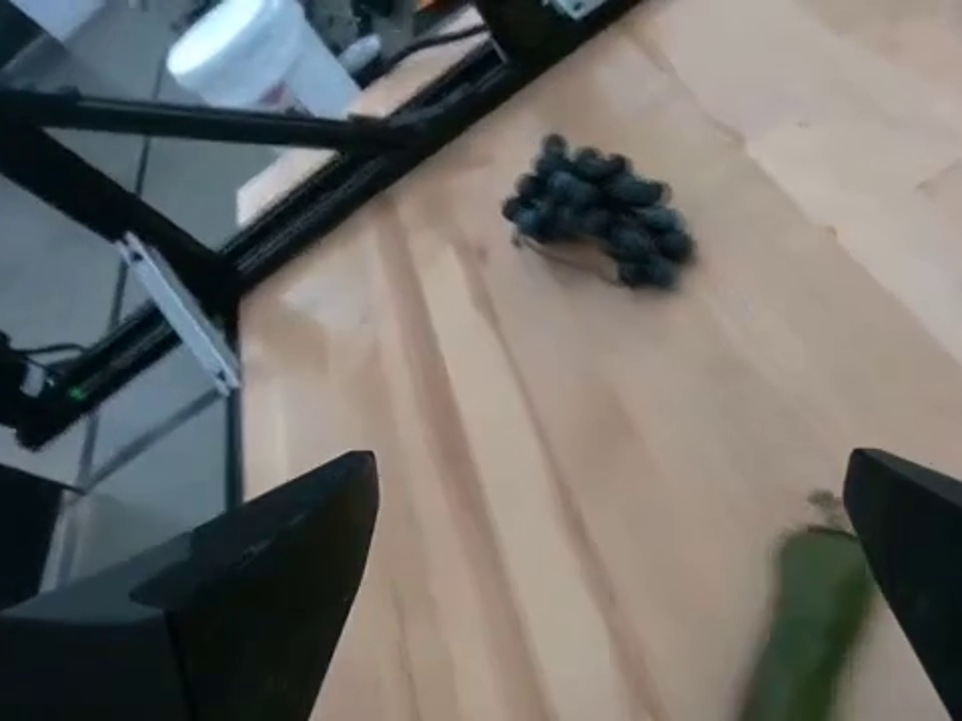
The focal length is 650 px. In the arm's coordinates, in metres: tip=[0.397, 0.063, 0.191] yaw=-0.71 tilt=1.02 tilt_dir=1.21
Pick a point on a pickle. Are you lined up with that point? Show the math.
Pickle: at (810, 613)
Where the gripper would land, going straight down: (807, 635)
Gap right in the picture ≈ 0.003 m
Gap up in the picture ≈ 0.008 m
Picture right, in the arm's axes = (cos(yaw), sin(yaw)) = (cos(-0.71), sin(-0.71)) = (0.758, -0.652)
Picture up, in the arm's axes = (-sin(yaw), cos(yaw)) = (0.652, 0.758)
Move = gap right × picture right + gap up × picture up = 0.003 × (0.758, -0.652) + 0.008 × (0.652, 0.758) = (0.007, 0.004) m
New position = tip + move = (0.397, 0.063) + (0.007, 0.004) = (0.404, 0.067) m
Distance to move = √(0.007² + 0.004²) = 0.008 m
Lined up (within 0.02 m)? 0.008 < 0.02, so yes
